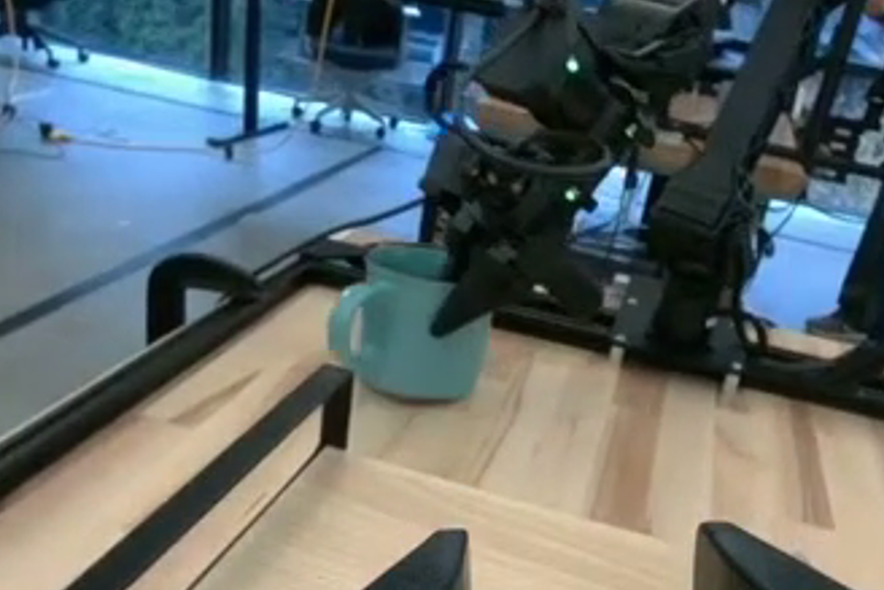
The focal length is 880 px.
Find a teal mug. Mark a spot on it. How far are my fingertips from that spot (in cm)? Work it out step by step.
Where the fingertips would meet: at (580, 565), depth ≈ 11.0 cm
Teal mug: at (411, 324), depth ≈ 62.5 cm
Ahead = object depth - fingertip depth = 62.5 - 11.0 = 51.5 cm
Right of the fingertips ≈ -7.3 cm
Down from the fingertips ≈ -8.2 cm
Distance = √(ahead² + right² + down²) = √(51.5² + (-7.3)² + (-8.2)²) = 52.7 cm
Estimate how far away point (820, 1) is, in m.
0.702
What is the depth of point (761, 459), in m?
0.689
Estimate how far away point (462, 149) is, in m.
0.570
